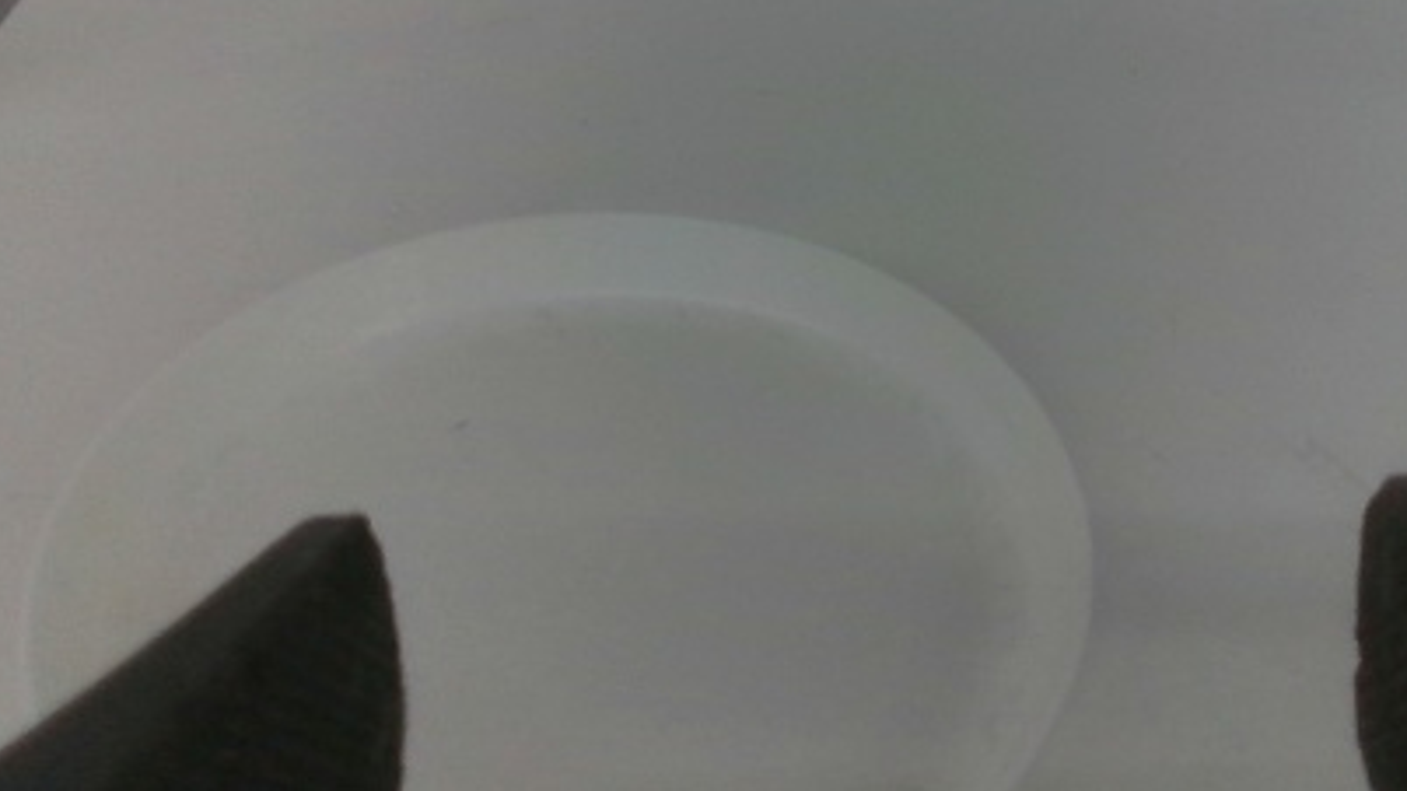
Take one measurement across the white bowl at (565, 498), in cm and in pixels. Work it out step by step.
Real size: about 19.8 cm
Edge pixels: (54, 523), (1086, 523)
Size in pixels = 1086 - 54 = 1032 px
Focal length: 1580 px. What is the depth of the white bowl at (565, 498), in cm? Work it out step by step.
Distance = focal length * real size / size in pixels = 1580 * 19.8 / 1032 = 30.3 cm
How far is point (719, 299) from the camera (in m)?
0.378
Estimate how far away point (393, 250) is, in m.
0.366
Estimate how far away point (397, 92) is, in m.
0.463
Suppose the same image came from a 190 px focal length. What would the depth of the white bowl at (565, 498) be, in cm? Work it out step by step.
Distance = focal length * real size / size in pixels = 190 * 19.8 / 1032 = 3.6 cm
